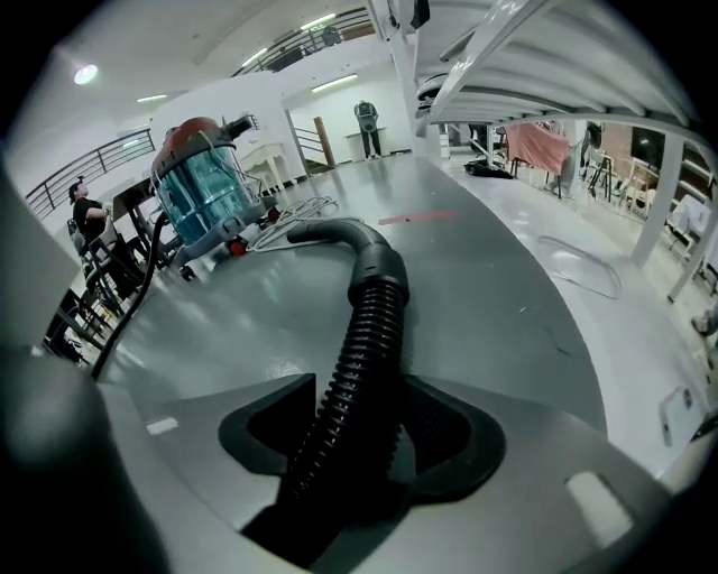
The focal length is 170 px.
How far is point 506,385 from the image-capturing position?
0.261ft

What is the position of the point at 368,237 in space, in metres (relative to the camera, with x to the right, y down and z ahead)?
(0.009, -0.047, 0.144)

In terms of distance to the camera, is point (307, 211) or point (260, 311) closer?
point (260, 311)

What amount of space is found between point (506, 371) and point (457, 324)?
50mm

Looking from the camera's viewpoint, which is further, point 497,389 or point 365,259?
point 365,259

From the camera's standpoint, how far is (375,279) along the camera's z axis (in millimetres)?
113

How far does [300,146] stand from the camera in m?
2.31

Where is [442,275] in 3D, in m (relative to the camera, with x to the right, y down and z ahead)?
(0.087, -0.016, 0.165)

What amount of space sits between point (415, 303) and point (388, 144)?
17.590ft

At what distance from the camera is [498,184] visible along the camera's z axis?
0.70 meters

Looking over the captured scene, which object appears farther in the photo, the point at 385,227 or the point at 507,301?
the point at 385,227

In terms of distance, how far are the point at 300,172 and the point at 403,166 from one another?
7.779ft

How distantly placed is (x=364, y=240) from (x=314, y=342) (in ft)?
0.33

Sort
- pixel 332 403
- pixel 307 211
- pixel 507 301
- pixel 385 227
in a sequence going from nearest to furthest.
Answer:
1. pixel 332 403
2. pixel 507 301
3. pixel 385 227
4. pixel 307 211

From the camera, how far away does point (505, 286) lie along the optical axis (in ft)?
0.43

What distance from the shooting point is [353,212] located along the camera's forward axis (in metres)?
0.39

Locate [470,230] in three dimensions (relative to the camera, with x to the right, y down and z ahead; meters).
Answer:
(0.162, -0.087, 0.213)

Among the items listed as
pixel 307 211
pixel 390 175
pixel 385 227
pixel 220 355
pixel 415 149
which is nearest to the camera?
pixel 220 355

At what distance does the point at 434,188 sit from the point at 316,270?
1.323 feet

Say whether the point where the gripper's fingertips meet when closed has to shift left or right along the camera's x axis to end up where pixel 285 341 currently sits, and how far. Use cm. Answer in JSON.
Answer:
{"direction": "left", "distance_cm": 6.5}

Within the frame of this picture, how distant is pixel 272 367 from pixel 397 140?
218.02 inches

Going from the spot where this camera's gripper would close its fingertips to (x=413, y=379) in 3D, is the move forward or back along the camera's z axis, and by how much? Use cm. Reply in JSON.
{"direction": "back", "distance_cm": 1.9}

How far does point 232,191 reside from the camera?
0.39 m

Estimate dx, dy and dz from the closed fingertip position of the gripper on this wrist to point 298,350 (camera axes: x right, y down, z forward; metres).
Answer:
(-0.047, 0.001, 0.038)

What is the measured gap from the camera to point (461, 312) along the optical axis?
5.05 inches

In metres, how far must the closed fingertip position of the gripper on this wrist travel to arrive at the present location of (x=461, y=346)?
0.08

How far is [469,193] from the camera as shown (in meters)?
0.33
